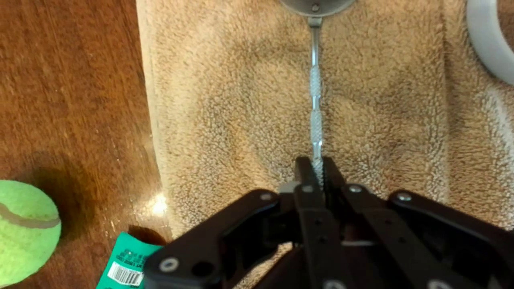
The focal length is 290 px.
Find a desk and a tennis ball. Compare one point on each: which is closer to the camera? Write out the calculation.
Desk: at (72, 100), depth ≈ 19.8 cm
Tennis ball: at (27, 233), depth ≈ 16.6 cm
Compare the depths: 16.6 < 19.8
Answer: tennis ball
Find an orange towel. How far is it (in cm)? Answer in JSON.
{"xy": [241, 104], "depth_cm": 18.9}
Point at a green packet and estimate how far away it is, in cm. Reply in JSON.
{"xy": [126, 261], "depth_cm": 19.8}
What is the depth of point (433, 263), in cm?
7.6
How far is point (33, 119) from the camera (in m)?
0.201
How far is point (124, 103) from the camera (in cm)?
19.7
